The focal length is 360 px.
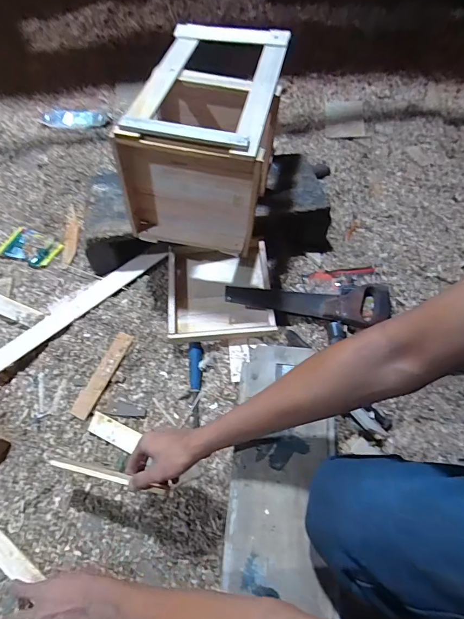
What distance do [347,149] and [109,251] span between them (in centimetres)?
75.1

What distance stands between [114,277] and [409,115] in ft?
3.308

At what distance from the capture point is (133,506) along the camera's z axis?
22.12 inches

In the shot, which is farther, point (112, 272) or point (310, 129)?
point (310, 129)

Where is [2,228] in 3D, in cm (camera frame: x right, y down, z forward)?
(-55.6, -19.6, 84.2)

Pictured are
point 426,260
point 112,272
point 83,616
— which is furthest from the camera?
point 426,260

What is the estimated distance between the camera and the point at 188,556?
0.534 meters

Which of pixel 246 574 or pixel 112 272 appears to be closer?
pixel 246 574

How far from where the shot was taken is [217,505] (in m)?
0.568

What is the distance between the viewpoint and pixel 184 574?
521 mm

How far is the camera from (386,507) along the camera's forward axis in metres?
0.330

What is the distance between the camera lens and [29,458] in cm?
58.5

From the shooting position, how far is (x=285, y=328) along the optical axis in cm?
71.7

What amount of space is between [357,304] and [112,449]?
1.769ft

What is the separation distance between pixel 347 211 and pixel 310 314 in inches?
14.55

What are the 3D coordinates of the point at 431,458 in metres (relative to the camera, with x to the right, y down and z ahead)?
(0.339, 0.256, 0.631)

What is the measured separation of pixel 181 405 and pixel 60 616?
0.334m

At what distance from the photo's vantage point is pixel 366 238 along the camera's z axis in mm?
882

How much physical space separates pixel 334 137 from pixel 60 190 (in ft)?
2.544

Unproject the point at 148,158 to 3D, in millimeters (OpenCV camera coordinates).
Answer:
(-132, -234, 558)

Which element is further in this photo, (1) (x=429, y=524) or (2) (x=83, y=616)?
(2) (x=83, y=616)

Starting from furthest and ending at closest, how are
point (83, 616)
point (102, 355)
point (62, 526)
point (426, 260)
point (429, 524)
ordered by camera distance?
point (426, 260), point (102, 355), point (62, 526), point (83, 616), point (429, 524)

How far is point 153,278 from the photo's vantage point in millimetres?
778
